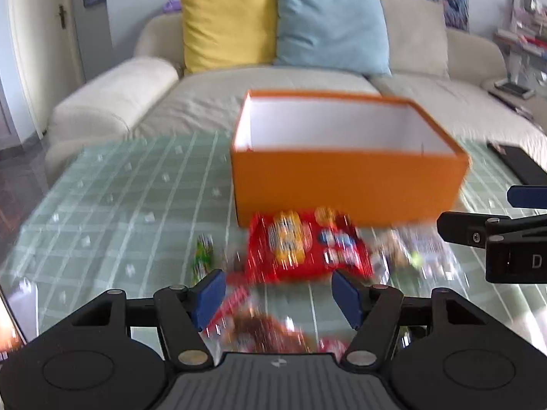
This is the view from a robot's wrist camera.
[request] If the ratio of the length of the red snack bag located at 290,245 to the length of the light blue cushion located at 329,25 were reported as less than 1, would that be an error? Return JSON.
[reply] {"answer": "no"}
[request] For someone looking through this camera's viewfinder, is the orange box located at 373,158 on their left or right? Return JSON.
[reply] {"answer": "right"}
